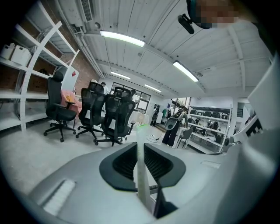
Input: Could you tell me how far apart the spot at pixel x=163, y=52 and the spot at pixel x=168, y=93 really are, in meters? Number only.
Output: 3.16
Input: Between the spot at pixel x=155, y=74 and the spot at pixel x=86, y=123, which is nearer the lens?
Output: spot at pixel x=86, y=123
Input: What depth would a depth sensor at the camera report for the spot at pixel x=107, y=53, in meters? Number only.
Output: 2.22
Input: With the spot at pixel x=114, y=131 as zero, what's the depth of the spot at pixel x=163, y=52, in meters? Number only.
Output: 0.65
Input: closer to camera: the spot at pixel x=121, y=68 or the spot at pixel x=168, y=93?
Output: spot at pixel x=121, y=68
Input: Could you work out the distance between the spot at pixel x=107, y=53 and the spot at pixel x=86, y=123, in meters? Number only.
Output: 3.08
